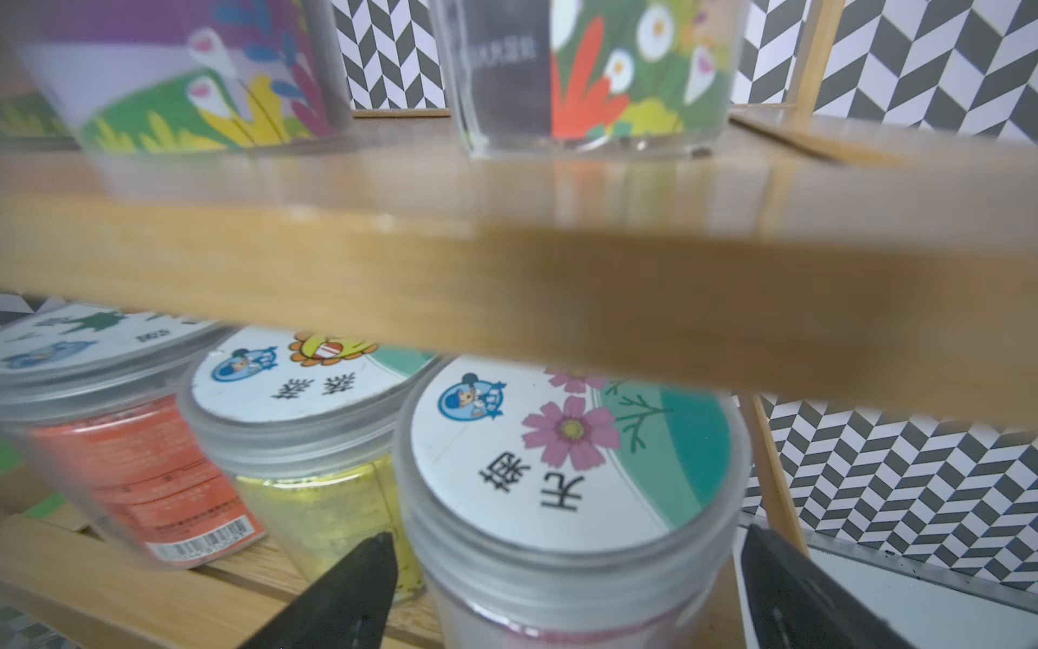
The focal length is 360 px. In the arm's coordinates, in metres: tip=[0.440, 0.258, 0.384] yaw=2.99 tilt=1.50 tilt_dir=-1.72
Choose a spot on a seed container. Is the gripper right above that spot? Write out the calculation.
Seed container: at (568, 449)
Where the gripper would land: (550, 548)
Offset right in the image ≈ 0.005 m
Offset up in the image ≈ 0.003 m
Image right, in the arm's axes = (cos(yaw), sin(yaw)) = (cos(2.99), sin(2.99)) = (-0.989, 0.151)
Image up, in the arm's axes = (-sin(yaw), cos(yaw)) = (-0.151, -0.989)
Move = offset right * image right + offset up * image up = 0.005 * (-0.989, 0.151) + 0.003 * (-0.151, -0.989) = (-0.005, -0.002) m
New position = tip + move = (0.440, 0.258) + (-0.005, -0.002) = (0.435, 0.256) m
Distance to move = sqrt((-0.005)^2 + (-0.002)^2) = 0.005 m
Lined up (within 0.02 m)? 0.005 < 0.02, so yes
